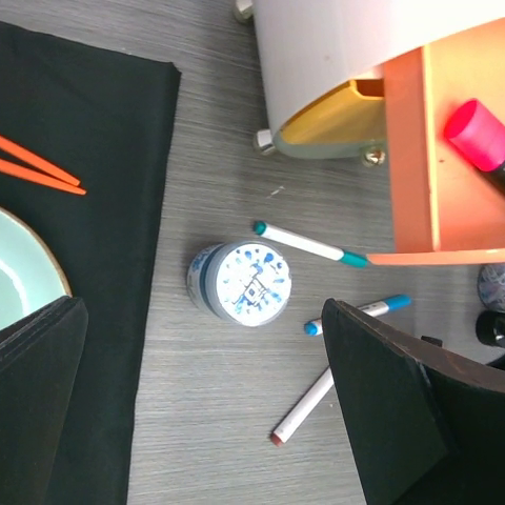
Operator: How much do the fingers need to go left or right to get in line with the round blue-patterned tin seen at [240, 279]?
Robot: Around 0.024 meters to the right.
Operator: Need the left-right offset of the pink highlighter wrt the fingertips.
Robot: It comes to 0.146 meters to the right.
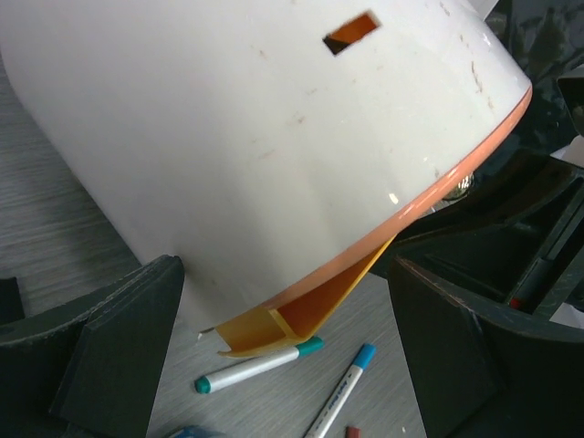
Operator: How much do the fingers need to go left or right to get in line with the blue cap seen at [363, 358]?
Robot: Around 0.075 meters to the right.
